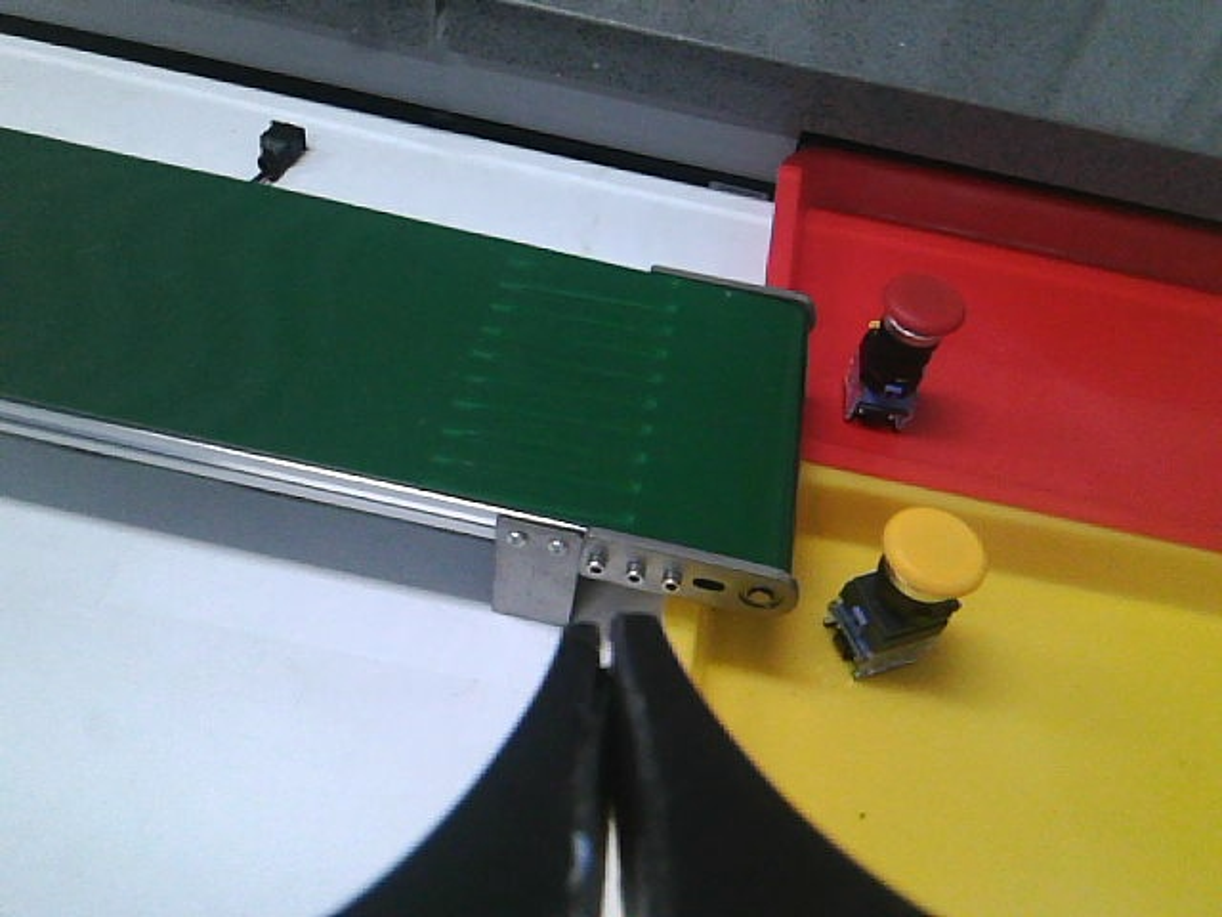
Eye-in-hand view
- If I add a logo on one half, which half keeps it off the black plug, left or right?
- Right.
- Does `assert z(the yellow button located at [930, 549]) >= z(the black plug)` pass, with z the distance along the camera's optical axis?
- No.
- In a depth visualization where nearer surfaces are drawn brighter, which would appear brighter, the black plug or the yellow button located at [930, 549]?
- The yellow button.
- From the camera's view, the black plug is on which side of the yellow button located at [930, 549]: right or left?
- Left.
